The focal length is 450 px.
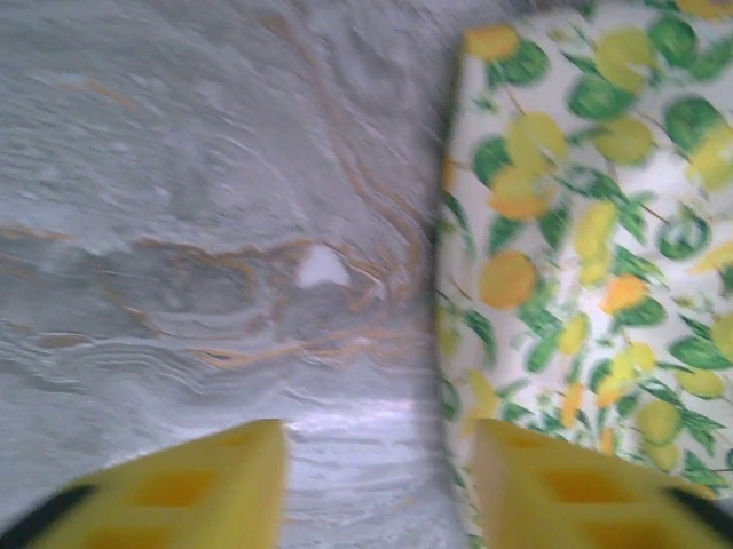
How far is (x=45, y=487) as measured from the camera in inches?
6.23

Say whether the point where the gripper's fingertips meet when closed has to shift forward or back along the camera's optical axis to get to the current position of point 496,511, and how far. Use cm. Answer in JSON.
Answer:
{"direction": "back", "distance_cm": 2.1}

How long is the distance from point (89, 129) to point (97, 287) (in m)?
0.052

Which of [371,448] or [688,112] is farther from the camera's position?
[371,448]

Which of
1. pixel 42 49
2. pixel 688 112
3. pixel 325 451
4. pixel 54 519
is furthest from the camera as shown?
pixel 325 451

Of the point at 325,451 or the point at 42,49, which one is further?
the point at 325,451

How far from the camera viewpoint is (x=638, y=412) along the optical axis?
23.3 centimetres

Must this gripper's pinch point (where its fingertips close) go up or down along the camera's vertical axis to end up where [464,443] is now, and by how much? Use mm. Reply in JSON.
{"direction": "down", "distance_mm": 40}

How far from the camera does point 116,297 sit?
15.6 cm

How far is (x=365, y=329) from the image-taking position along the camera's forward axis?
195 mm

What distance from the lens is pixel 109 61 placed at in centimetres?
14.2

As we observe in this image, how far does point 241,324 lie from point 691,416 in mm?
225

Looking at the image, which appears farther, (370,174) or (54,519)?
(370,174)

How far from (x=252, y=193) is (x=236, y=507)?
12.5 cm

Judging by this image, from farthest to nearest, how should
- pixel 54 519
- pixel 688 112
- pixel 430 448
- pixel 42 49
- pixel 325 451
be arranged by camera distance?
pixel 430 448
pixel 325 451
pixel 688 112
pixel 42 49
pixel 54 519

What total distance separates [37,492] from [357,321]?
0.430 feet

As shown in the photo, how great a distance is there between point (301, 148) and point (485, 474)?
0.433 ft

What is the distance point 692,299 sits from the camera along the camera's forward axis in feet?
0.642

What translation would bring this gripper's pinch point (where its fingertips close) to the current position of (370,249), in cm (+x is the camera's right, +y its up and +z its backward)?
(-0.2, 4.6, -9.6)

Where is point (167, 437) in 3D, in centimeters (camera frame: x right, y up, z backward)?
(-7.8, -6.2, -17.1)

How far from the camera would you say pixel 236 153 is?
0.530ft

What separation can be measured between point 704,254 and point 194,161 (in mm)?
203

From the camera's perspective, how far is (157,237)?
157 millimetres

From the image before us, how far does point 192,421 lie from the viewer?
0.174 meters

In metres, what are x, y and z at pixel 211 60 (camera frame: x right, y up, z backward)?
(-0.055, 0.074, -0.153)

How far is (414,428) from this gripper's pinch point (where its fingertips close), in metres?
0.129

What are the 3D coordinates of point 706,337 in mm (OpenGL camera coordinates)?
(153, -29, -204)
